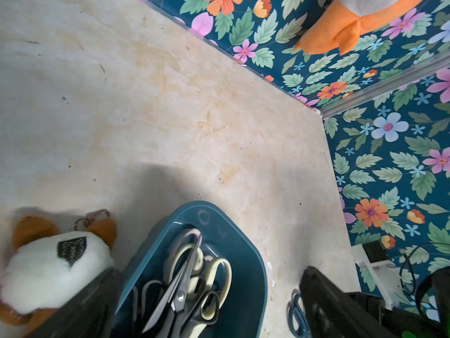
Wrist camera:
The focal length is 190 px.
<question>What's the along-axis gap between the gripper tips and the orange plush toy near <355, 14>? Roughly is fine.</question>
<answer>32 cm</answer>
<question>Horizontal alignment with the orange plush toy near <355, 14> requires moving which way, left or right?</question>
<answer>right</answer>
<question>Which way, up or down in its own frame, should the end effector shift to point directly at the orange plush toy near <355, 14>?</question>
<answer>up</answer>
